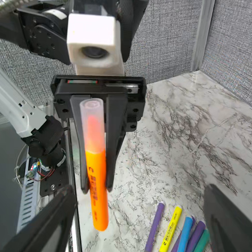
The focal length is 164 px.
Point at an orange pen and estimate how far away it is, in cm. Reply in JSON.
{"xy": [98, 176], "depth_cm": 12.8}
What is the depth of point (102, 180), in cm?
13.2
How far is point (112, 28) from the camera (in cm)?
10.4
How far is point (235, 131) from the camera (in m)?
0.58
